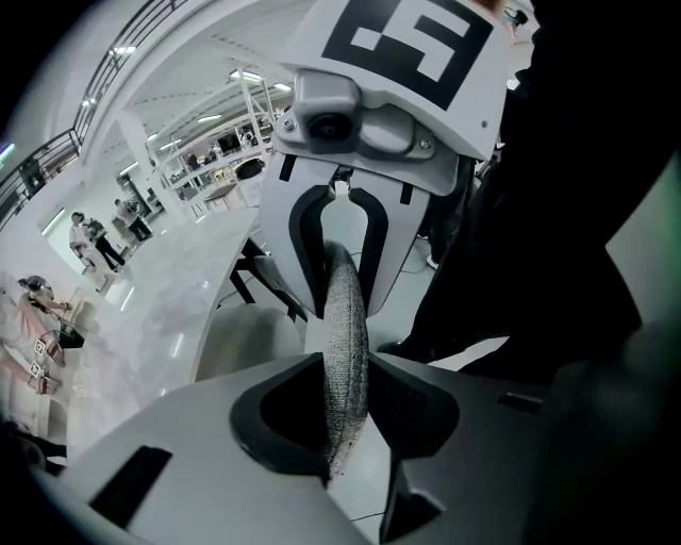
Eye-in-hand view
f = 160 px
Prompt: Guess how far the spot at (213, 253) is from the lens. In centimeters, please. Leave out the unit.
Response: 25.0

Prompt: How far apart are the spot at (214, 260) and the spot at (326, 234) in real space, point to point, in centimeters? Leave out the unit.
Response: 127.9

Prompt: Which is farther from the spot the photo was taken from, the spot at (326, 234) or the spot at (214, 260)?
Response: spot at (326, 234)

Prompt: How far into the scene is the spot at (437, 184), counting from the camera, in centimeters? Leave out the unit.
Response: 9.8

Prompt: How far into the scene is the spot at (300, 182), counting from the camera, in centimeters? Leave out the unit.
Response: 10.2

